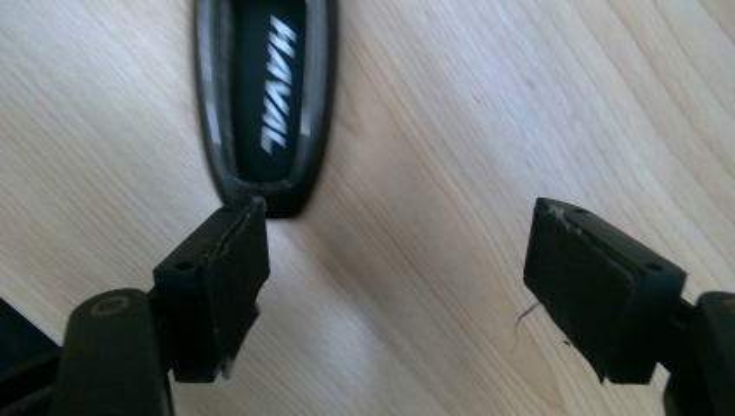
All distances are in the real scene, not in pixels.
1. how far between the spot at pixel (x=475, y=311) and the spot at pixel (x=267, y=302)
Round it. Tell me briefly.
Close to 8cm.
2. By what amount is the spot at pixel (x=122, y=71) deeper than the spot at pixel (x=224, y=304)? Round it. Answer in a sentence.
It's 5cm deeper.
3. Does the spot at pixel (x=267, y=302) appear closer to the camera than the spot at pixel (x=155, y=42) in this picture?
No
